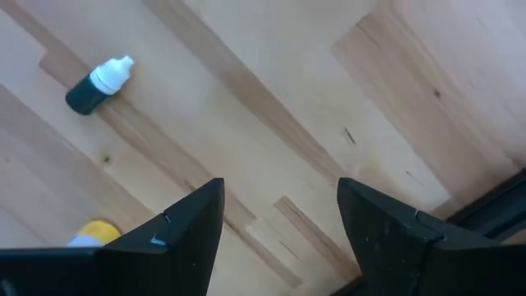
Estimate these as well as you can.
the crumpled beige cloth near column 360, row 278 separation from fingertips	crumpled beige cloth not found
